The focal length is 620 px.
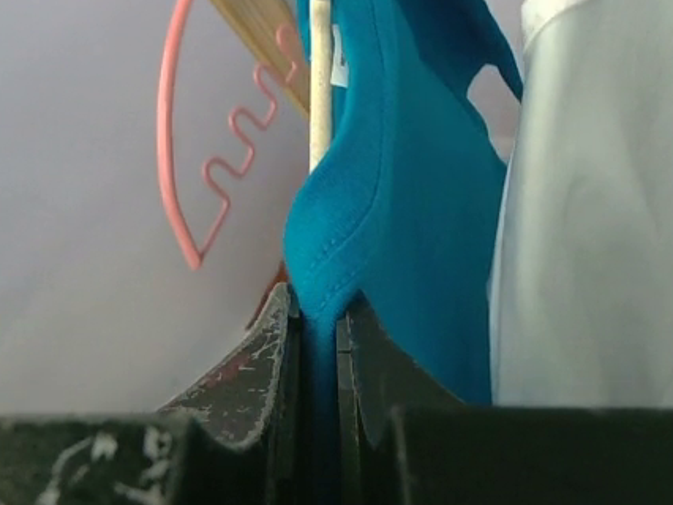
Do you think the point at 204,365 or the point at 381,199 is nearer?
the point at 381,199

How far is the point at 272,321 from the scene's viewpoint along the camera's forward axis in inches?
4.66

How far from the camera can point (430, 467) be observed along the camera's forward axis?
1.30 inches

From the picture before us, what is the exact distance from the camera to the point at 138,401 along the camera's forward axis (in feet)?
2.862

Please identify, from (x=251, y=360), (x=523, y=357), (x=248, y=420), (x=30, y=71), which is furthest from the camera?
(x=30, y=71)

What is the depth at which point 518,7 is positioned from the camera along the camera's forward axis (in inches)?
27.53

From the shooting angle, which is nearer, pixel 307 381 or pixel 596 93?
pixel 307 381

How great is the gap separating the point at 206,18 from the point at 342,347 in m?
0.790

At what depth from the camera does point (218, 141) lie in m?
0.861

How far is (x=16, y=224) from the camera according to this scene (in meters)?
0.714

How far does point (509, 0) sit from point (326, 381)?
2.295 ft

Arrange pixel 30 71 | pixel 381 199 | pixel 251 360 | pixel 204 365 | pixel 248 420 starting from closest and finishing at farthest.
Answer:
pixel 248 420 → pixel 251 360 → pixel 381 199 → pixel 30 71 → pixel 204 365

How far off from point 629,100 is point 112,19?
2.165 ft

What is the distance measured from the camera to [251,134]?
0.893 m

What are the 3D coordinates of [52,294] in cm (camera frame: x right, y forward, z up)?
(-34.6, 76.0, -5.1)

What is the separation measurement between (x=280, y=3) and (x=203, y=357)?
1.886 ft

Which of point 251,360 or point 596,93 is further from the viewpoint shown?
point 596,93

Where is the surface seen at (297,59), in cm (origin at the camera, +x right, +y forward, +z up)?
(-3.2, 50.8, 16.1)

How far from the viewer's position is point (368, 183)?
0.132m

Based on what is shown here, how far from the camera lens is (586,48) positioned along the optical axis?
0.659 feet

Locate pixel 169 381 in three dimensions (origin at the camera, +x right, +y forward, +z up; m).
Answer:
(-0.239, 0.899, -0.184)

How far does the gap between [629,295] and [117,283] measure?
0.704 metres

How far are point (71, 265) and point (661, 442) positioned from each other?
0.811 m
